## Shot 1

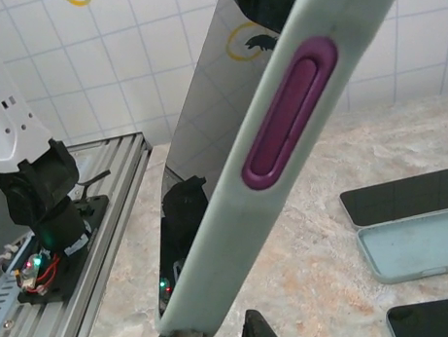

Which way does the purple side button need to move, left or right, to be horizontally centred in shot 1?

Left.

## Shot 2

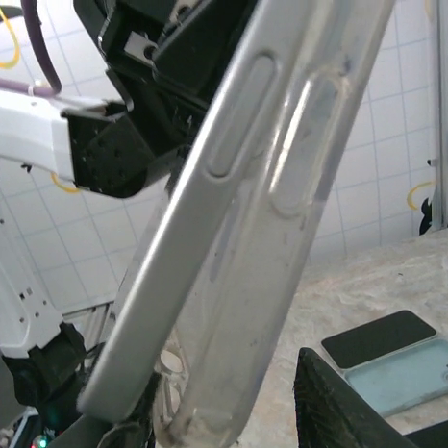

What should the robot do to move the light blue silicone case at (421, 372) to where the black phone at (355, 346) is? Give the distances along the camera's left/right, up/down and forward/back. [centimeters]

Left: 6.3 cm / up: 1.6 cm / forward: 5.7 cm.

